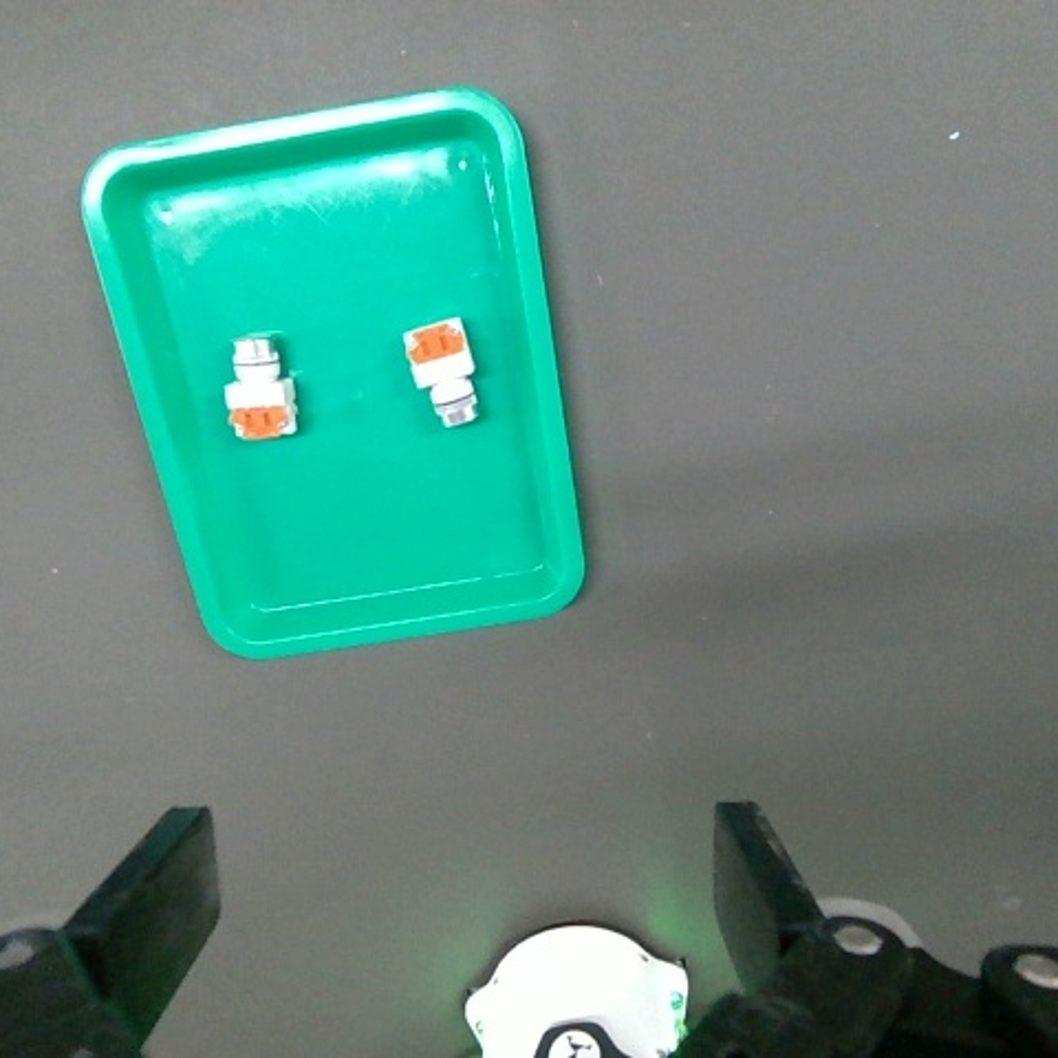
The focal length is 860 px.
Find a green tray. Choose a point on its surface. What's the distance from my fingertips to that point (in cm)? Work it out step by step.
Where the fingertips would meet: pixel (468, 861), depth: about 16.4 cm
Green tray: pixel (331, 232), depth: about 53.1 cm
Ahead = object depth - fingertip depth = 53.1 - 16.4 = 36.7 cm
Right of the fingertips: about -10.9 cm
Down from the fingertips: about -25.3 cm
Total distance = sqrt(ahead^2 + right^2 + down^2) = sqrt(36.7^2 + (-10.9)^2 + (-25.3)^2) = 45.9 cm
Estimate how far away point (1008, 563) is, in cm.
60.8
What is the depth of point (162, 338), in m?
0.537
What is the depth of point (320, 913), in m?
0.698
